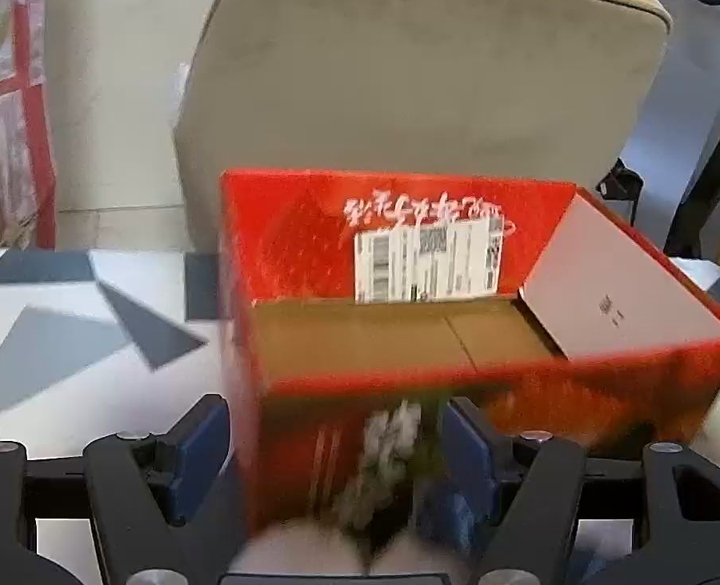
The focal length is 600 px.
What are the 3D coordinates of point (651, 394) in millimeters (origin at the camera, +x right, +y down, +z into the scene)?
(157, 56, 289)

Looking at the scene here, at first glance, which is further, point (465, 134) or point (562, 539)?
point (465, 134)

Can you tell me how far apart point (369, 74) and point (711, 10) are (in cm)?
112.9

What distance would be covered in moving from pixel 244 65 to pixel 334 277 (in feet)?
0.565

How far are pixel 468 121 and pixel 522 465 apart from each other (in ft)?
1.316

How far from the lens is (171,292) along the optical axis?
1.523 feet

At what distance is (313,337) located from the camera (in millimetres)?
422

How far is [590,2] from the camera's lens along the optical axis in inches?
14.84

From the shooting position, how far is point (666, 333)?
0.354m

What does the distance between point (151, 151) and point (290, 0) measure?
1233mm

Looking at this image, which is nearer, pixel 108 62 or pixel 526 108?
pixel 526 108

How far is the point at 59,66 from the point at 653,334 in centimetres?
145.2

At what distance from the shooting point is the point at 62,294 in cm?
43.9

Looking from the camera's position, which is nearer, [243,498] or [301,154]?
[243,498]

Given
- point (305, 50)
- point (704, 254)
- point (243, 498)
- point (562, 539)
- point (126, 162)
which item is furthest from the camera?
point (126, 162)

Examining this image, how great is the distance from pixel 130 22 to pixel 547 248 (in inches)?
48.86

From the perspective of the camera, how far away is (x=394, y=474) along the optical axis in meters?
0.269

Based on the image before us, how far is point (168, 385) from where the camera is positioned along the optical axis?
376 millimetres

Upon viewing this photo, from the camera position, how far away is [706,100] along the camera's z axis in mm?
1120

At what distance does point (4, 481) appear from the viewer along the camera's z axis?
7.6cm

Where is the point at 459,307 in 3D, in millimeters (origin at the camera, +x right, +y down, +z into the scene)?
(81, 13, 481)

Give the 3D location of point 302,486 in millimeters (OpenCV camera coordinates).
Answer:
(-25, 88, 259)

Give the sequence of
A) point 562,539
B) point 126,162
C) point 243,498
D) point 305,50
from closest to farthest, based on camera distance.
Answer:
1. point 562,539
2. point 243,498
3. point 305,50
4. point 126,162
